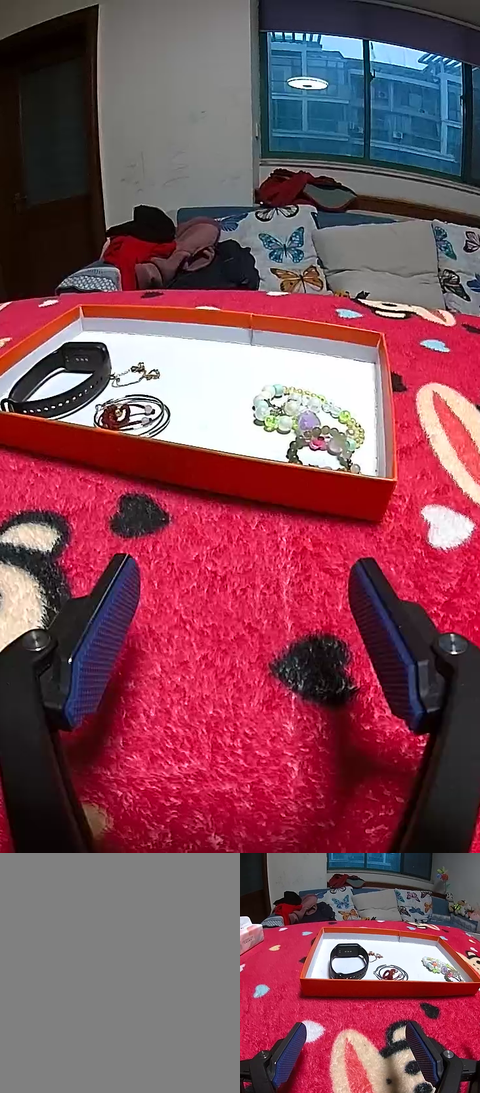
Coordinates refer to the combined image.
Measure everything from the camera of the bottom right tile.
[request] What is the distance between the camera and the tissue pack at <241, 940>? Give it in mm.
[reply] 288
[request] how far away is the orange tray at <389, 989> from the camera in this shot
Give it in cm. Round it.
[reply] 20
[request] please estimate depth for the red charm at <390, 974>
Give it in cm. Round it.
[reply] 25
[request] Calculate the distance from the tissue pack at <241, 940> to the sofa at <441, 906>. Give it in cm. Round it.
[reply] 253
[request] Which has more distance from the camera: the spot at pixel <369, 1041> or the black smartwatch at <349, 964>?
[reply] black smartwatch at <349, 964>
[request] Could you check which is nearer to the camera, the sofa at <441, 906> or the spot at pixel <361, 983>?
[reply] spot at pixel <361, 983>
